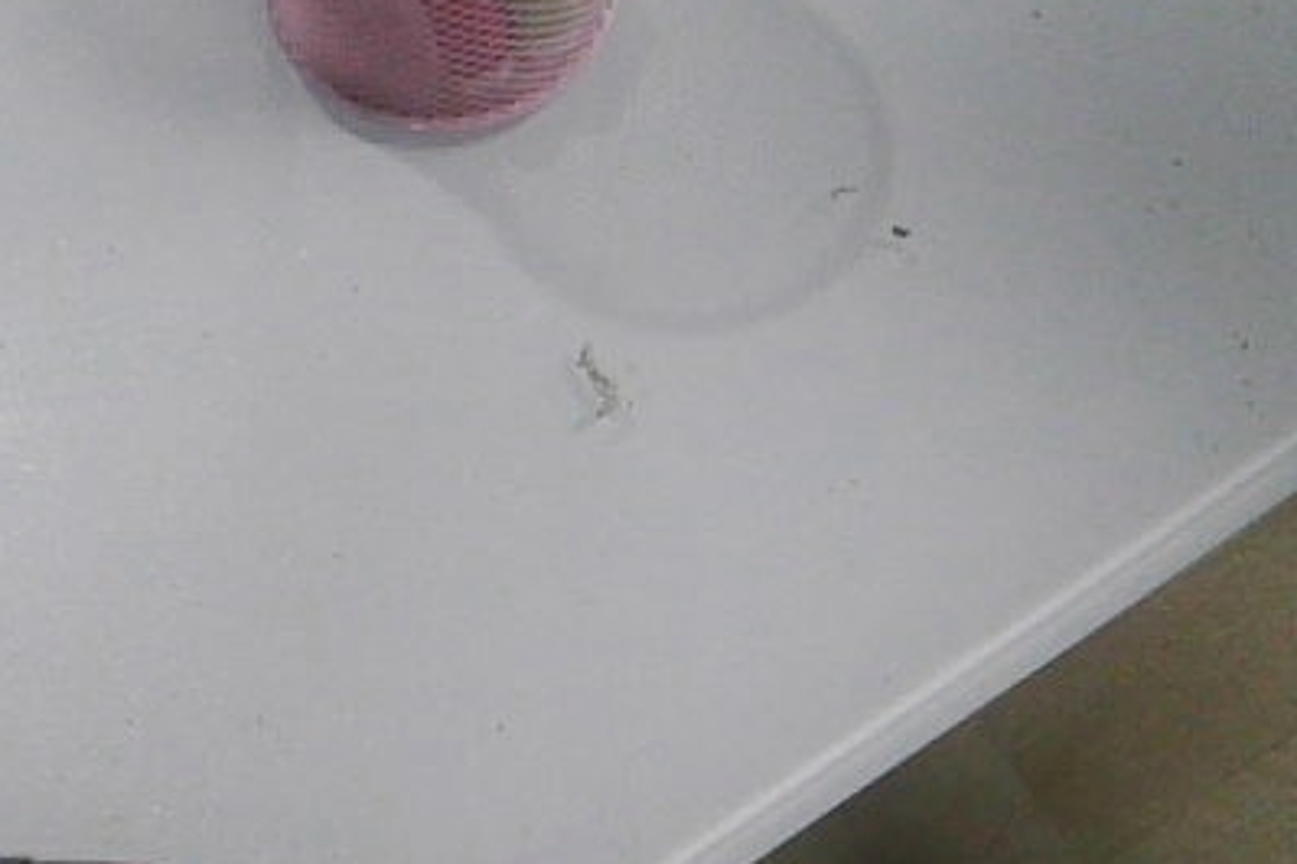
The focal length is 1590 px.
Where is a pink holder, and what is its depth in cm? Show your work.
Location: (435, 17)
Edges: (272, 17), (607, 17)
Size in pixels = 607 - 272 = 335 px
True size ~ 7.4 cm
Distance from the camera = focal length * true size / size in pixels = 1590 * 7.4 / 335 = 35.1 cm
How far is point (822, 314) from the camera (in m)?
0.34
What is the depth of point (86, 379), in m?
0.35
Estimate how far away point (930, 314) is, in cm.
34.3
